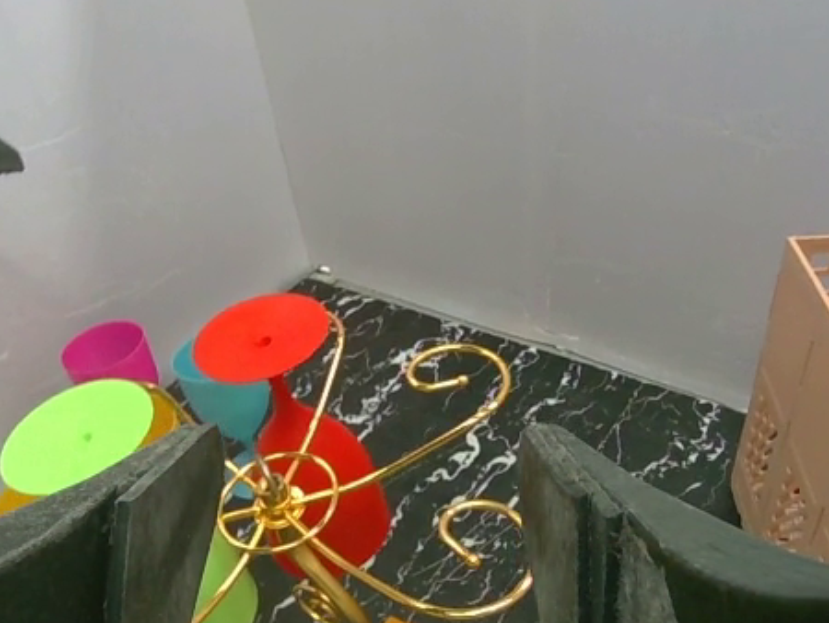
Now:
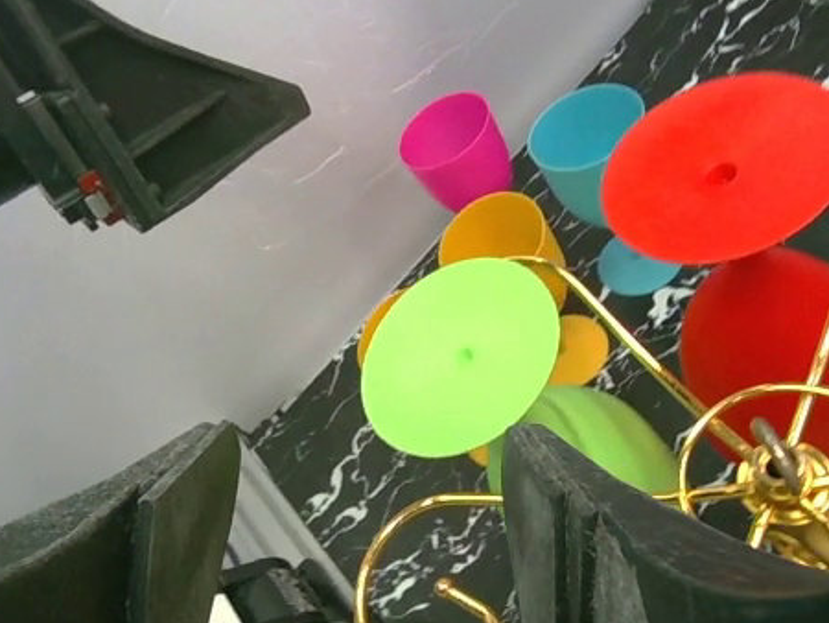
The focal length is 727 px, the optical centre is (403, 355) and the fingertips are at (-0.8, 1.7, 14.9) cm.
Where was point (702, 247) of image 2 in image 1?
[244, 374]
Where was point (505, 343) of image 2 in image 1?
[116, 428]
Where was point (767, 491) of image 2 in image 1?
[265, 507]
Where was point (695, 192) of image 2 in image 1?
[247, 349]
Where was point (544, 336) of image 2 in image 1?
[140, 429]
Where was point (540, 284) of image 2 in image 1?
[147, 397]
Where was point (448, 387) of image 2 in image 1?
[70, 455]
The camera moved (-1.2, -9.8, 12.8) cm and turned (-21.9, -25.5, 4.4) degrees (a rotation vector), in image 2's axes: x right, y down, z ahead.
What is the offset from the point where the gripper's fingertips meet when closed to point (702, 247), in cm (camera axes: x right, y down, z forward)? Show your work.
Same point in image 1: (244, 374)
Lens distortion: small
Without the rotation = (244, 374) rotated by (21.9, 25.5, -4.4) degrees = (568, 80)
Shift in y = 80 − 247 = -167 px
Pixels from centre = 80 − 355 = -275 px
Depth = (focal length × move down − pixels from centre × move ahead) ÷ shift = (727 × (-9.8) − (-275) × 12.8) ÷ (-167) = (-7124.6 − (-3520)) ÷ (-167) = -3604.6 ÷ (-167) = 21.6 cm
Right of the camera = (x − centre x) × depth ÷ focal length = (702 − 403) × 21.6 ÷ 727 = 8.9 cm
Down from the camera = (y − centre y) × depth ÷ focal length = (247 − 355) × 21.6 ÷ 727 = -3.2 cm
Offset = (right, down, depth) − fingertips = (8.9, -3.2, 21.6) − (-0.8, 1.7, 14.9) = (9.7, -4.9, 6.7) cm
Between the fingers? no
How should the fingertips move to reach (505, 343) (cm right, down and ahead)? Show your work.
Same point in image 1: (116, 428)
Lens distortion: small
Without the rotation = (116, 428) rotated by (21.9, 25.5, -4.4) degrees = (449, 153)
Shift in y = 153 − 343 = -190 px
Pixels from centre = 153 − 355 = -202 px
Depth = (focal length × move down − pixels from centre × move ahead) ÷ shift = (727 × (-9.8) − (-202) × 12.8) ÷ (-190) = (-7124.6 − (-2585.6)) ÷ (-190) = -4539 ÷ (-190) = 23.9 cm
Right of the camera = (x − centre x) × depth ÷ focal length = (505 − 403) × 23.9 ÷ 727 = 3.4 cm
Down from the camera = (y − centre y) × depth ÷ focal length = (343 − 355) × 23.9 ÷ 727 = -0.4 cm
Offset = (right, down, depth) − fingertips = (3.4, -0.4, 23.9) − (-0.8, 1.7, 14.9) = (4.2, -2.1, 9.0) cm
Between the fingers? no
